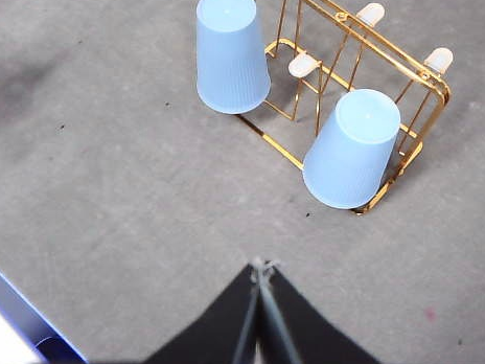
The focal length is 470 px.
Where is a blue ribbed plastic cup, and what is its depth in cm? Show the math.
Location: (347, 156)
Endpoints: (318, 136), (388, 160)
Size in the image = √((388 - 318)² + (160 - 136)²) = 74 px
Real size ≈ 6.7 cm
Distance from the camera = focal length × real size / size in the image = 470 × 6.7 / 74 = 42.6 cm
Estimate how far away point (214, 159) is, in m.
0.540
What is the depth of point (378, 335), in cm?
46.9
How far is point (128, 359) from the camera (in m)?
0.449
